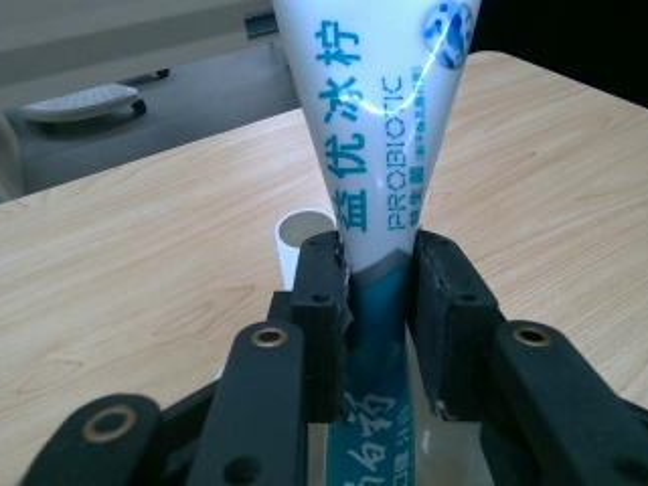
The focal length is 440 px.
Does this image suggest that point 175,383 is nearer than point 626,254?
Yes

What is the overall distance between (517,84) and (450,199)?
203 mm

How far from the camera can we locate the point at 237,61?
2089 millimetres

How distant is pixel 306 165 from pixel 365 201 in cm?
27.3

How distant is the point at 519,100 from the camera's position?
407mm

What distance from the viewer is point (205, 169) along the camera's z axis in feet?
1.18

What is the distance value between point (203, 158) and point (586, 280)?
294mm

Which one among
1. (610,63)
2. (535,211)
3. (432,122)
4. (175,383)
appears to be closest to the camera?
(432,122)

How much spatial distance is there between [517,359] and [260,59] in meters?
2.23

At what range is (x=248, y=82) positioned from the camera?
1.91m

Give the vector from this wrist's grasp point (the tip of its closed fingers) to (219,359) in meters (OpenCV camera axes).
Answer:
(-0.065, 0.053, 0.116)

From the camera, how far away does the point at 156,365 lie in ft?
0.75

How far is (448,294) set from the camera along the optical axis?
7.7cm

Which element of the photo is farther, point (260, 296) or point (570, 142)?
point (570, 142)

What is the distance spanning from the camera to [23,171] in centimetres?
153.3

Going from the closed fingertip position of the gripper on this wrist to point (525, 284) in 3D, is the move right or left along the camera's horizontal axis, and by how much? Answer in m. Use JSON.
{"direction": "right", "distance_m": 0.104}

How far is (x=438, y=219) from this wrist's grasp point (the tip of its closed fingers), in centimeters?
19.4

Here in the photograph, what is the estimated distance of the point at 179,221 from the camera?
312 millimetres

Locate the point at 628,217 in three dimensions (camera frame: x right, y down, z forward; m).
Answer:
(0.199, -0.017, 0.283)

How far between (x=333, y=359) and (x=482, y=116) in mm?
368

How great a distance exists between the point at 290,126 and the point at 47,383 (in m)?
0.27

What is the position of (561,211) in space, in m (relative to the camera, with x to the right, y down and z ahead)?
(0.160, -0.021, 0.291)

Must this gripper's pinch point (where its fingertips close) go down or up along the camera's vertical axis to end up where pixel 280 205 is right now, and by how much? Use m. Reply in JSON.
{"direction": "up", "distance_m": 0.035}

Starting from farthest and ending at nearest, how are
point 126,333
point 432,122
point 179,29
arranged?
1. point 179,29
2. point 126,333
3. point 432,122

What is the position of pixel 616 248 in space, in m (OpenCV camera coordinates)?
(0.179, 0.003, 0.264)

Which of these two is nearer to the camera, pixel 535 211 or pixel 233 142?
pixel 535 211

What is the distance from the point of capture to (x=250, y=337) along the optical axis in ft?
0.23
